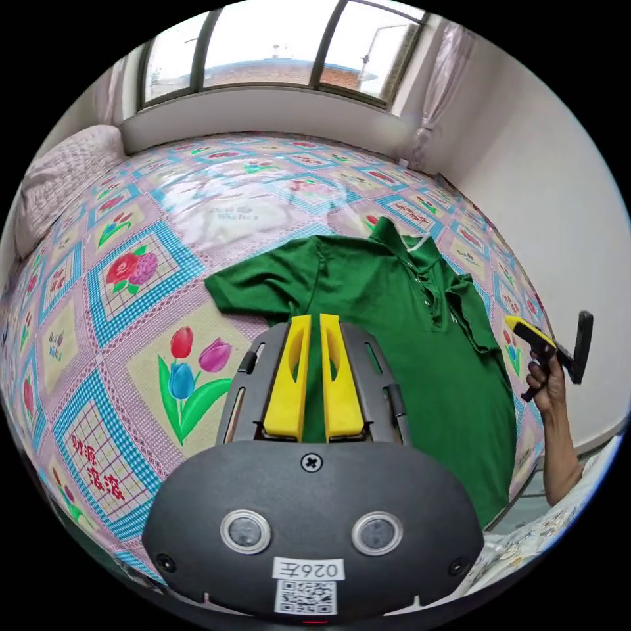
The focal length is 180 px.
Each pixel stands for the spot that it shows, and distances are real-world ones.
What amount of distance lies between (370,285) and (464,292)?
0.294 metres

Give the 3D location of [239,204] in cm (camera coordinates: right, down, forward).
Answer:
(-19.5, -29.3, 38.2)

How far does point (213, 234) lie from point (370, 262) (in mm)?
325

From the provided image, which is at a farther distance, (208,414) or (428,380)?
(428,380)

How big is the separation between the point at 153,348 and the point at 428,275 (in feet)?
1.820

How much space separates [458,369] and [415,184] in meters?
1.134

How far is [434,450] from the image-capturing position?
21.0 cm

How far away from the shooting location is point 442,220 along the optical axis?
63.6 centimetres

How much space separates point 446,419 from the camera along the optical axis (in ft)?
0.775

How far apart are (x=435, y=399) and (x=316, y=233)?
39.3 cm

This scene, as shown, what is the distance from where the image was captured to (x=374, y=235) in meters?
0.376

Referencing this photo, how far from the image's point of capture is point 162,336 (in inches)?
8.29

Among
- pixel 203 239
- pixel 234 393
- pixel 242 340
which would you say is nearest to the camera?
pixel 234 393

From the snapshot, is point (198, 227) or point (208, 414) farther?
point (198, 227)

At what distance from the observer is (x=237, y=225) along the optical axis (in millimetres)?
342

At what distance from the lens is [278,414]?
0.219ft

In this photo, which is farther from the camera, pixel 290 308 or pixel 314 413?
pixel 290 308

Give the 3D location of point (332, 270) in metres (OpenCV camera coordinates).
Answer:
(0.026, -0.092, 0.323)

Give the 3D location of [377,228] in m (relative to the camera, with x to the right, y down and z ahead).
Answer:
(0.136, -0.211, 0.375)

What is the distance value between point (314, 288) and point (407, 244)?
316 millimetres

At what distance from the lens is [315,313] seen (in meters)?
0.264

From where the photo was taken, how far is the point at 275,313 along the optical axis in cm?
26.0

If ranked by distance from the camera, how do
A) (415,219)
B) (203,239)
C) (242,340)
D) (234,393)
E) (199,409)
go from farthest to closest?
(415,219), (203,239), (242,340), (199,409), (234,393)
